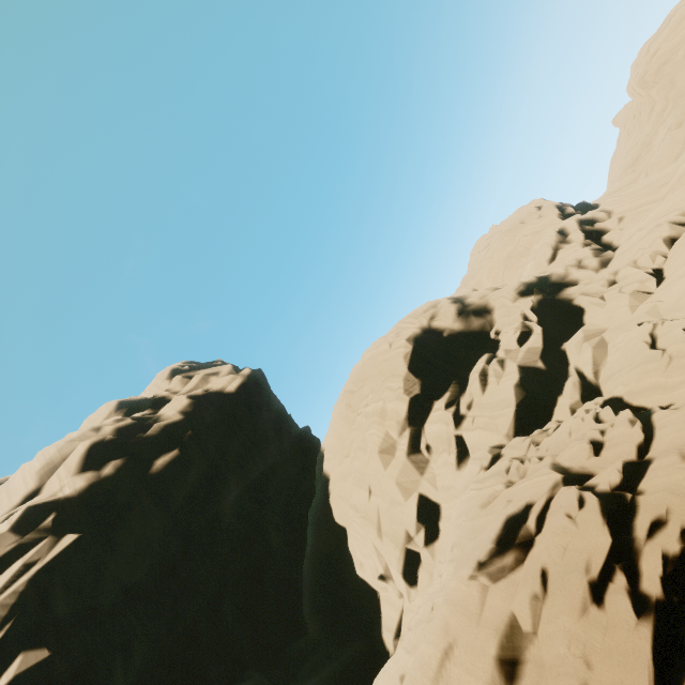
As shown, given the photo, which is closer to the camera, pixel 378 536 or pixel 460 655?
pixel 460 655

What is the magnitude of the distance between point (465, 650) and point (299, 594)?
16139 mm

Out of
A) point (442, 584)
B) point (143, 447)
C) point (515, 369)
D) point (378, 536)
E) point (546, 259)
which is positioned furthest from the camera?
point (546, 259)

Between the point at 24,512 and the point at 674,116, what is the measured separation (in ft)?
192

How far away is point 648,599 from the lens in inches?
241

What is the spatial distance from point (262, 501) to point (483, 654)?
21.5 meters

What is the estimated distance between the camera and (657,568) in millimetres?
6305

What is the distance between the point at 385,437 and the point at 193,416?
19.6 m

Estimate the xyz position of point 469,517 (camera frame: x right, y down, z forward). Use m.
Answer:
(3.82, 5.27, 10.30)

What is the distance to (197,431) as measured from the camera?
89.5 ft

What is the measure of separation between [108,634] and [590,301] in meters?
30.3

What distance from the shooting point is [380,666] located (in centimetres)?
1412

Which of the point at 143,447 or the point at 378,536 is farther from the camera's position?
the point at 143,447

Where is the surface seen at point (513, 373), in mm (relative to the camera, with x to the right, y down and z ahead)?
(7858, 1404, 15766)

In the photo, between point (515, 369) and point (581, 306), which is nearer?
point (515, 369)

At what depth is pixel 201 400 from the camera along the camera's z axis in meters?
31.0

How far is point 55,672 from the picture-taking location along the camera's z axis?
14070 millimetres

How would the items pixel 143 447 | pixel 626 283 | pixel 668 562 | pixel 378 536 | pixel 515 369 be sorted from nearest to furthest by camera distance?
pixel 668 562, pixel 378 536, pixel 515 369, pixel 626 283, pixel 143 447

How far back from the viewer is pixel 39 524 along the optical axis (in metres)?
18.9

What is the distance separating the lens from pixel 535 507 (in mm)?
8539

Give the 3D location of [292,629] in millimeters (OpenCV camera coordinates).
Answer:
(-2718, 15693, 18703)

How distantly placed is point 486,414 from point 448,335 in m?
6.98

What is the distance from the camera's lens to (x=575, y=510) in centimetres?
745
